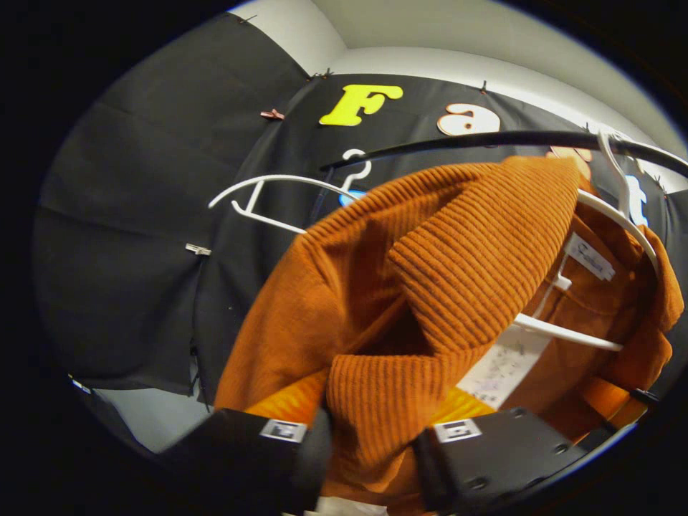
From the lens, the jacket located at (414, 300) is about 8 centimeters away.
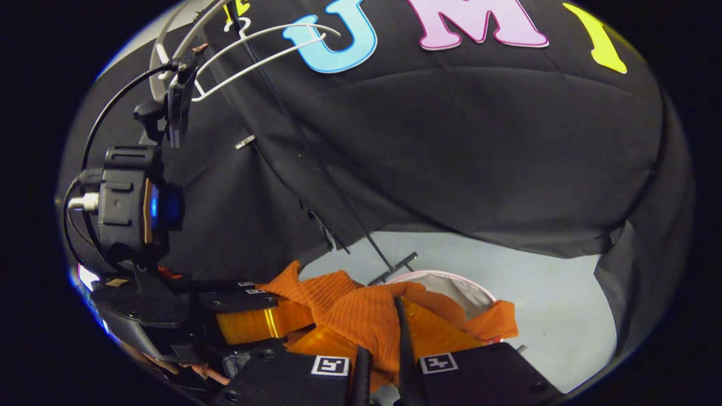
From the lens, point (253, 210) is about 111 centimeters away.
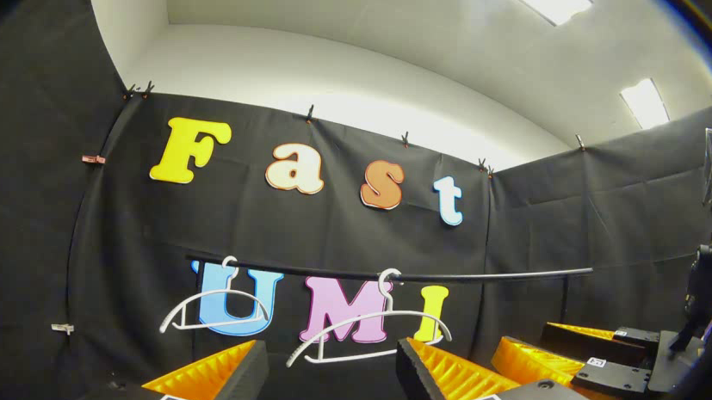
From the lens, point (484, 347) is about 98 centimeters away.
